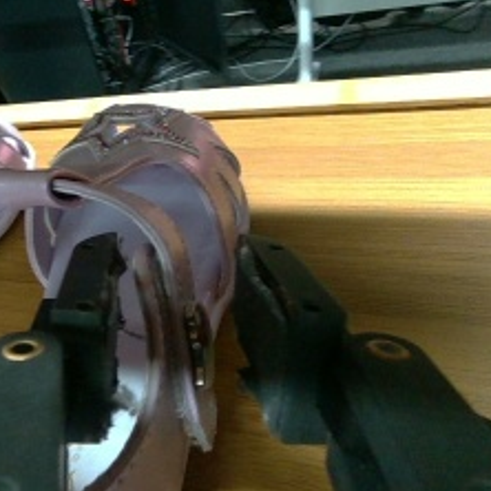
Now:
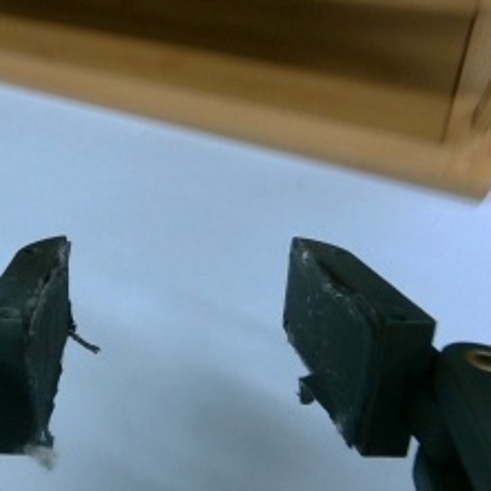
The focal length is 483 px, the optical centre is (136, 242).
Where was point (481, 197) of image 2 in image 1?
out of view
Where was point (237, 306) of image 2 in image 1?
out of view
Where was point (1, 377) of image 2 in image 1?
on the gripper
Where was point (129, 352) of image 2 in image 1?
out of view
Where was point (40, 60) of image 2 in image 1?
out of view
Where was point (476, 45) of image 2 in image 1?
out of view
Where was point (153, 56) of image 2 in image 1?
out of view
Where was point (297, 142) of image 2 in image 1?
out of view
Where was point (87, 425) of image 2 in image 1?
out of view
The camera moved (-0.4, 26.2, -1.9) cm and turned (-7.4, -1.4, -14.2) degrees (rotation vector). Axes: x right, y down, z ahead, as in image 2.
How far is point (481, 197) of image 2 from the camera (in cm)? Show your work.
Match in image 1: out of view, so can't triangulate
Depth by eye ≈ 20.1 cm
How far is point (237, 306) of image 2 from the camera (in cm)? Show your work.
Match in image 1: out of view, so can't triangulate
Depth by eye ≈ 18.4 cm
